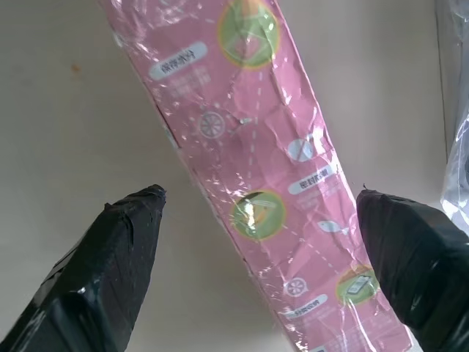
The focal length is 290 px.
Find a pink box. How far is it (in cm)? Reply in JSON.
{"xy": [217, 62], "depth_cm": 10.0}
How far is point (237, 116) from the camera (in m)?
0.107
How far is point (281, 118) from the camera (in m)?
0.110
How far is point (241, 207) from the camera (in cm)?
12.0
